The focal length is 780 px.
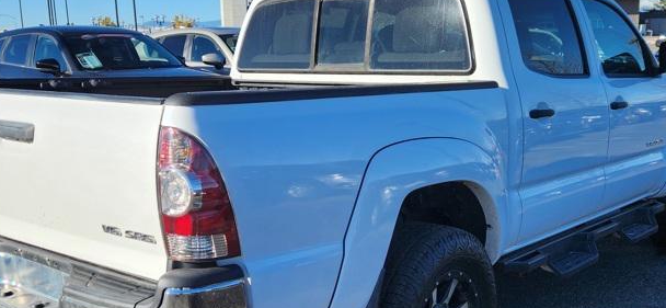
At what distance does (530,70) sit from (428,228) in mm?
1157

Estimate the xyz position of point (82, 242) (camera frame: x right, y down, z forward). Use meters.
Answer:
(-0.90, 0.32, 2.77)

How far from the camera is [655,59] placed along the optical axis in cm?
526

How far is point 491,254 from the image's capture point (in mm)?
3661

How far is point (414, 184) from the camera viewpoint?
9.85ft

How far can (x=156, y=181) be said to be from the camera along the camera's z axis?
95.2 inches

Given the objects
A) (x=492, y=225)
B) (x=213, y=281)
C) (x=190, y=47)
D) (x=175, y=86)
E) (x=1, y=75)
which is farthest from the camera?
(x=190, y=47)

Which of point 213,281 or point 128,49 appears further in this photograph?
point 128,49

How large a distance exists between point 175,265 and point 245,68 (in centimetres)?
269

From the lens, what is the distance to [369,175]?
2804 millimetres

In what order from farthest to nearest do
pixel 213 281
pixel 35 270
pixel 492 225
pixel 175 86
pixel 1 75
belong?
pixel 1 75, pixel 175 86, pixel 492 225, pixel 35 270, pixel 213 281

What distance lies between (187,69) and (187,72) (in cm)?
62

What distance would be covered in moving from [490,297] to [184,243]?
63.0 inches

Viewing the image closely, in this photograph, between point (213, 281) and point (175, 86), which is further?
point (175, 86)

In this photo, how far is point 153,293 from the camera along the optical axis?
8.12ft

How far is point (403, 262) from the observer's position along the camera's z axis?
2997 millimetres

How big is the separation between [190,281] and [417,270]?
100 cm

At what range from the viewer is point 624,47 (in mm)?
5047

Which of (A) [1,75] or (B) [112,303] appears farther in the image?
(A) [1,75]

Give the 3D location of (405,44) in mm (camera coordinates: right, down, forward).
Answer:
(380, -572, 4106)

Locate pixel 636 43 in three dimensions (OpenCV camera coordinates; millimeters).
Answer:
(2007, -728, 5217)

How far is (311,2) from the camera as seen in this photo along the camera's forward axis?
15.1 ft

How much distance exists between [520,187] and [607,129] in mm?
1044
